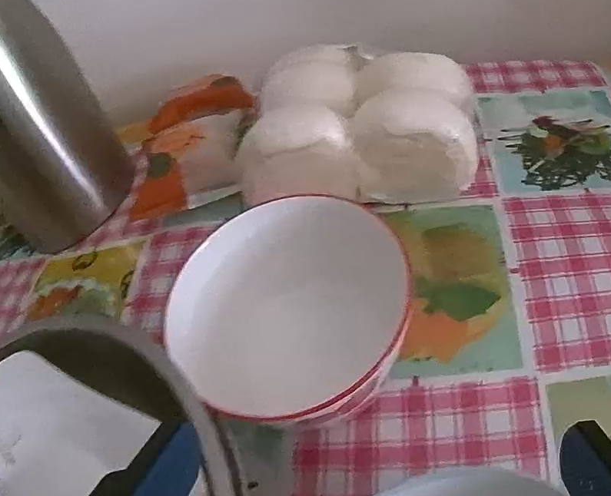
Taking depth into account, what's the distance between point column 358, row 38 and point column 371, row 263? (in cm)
about 29.5 cm
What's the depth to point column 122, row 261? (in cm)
about 33.8 cm
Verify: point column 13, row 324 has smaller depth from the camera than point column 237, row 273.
no
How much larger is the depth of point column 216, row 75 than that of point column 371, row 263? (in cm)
about 18.8 cm
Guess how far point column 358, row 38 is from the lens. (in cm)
about 42.3 cm
